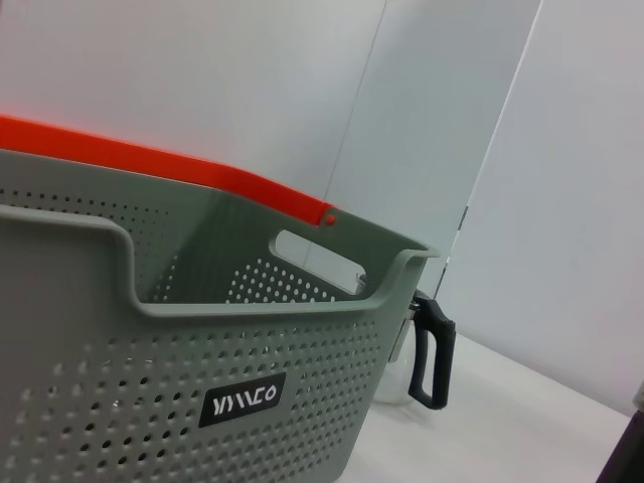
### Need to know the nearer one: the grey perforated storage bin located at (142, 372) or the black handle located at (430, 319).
The grey perforated storage bin

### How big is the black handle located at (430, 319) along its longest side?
10.8 cm

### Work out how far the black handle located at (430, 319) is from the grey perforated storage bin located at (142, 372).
39.3 cm

